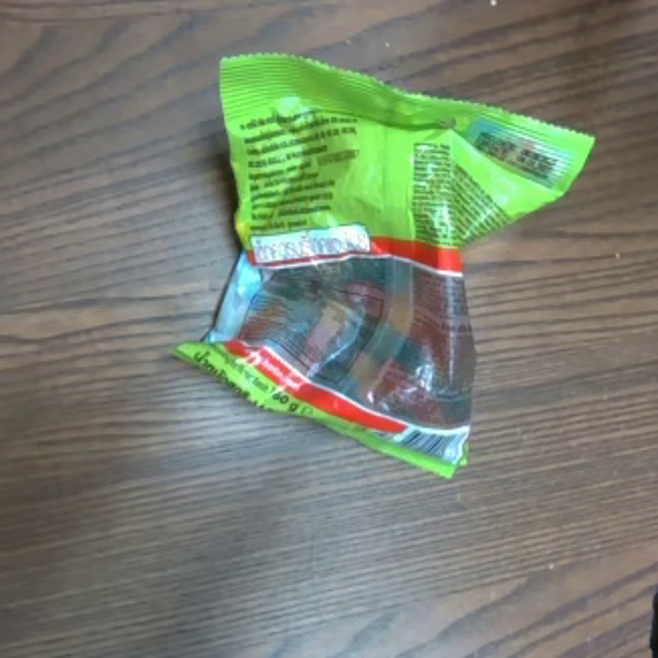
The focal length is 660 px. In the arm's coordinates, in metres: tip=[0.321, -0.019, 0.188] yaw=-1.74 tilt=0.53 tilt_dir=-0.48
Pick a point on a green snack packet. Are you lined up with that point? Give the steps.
Green snack packet: pixel (384, 172)
Where the gripper would land: (218, 464)
Offset right in the picture ≈ 0.056 m
Offset up in the picture ≈ 0.115 m
Picture right, in the arm's axes = (cos(yaw), sin(yaw)) = (cos(-1.74), sin(-1.74)) = (-0.168, -0.986)
Picture up, in the arm's axes = (-sin(yaw), cos(yaw)) = (0.986, -0.168)
Move = offset right × picture right + offset up × picture up = 0.056 × (-0.168, -0.986) + 0.115 × (0.986, -0.168) = (0.104, -0.075) m
Target = tip + move = (0.321, -0.019) + (0.104, -0.075) = (0.425, -0.094) m
Length of the move = √(0.104² + (-0.075)²) = 0.128 m
Lined up (within 0.02 m)? 0.128 ≥ 0.02, so no
